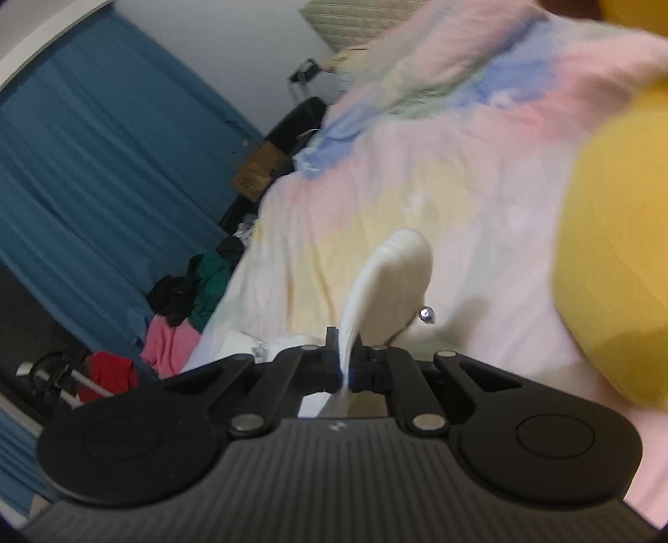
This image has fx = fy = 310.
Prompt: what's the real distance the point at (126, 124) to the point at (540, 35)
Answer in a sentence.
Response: Measured point to point, the point at (126, 124) and the point at (540, 35) are 1.95m apart.

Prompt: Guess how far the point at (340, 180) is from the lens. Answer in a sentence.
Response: The point at (340, 180) sits 0.63m from the camera.

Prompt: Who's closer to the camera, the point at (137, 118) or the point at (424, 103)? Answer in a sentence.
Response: Between the point at (137, 118) and the point at (424, 103), the lens is nearest to the point at (424, 103).

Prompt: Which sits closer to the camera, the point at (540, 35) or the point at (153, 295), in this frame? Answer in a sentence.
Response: Of the point at (540, 35) and the point at (153, 295), the shallower in depth is the point at (540, 35).

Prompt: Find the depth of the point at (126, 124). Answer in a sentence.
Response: The z-distance from the camera to the point at (126, 124) is 1.37m.

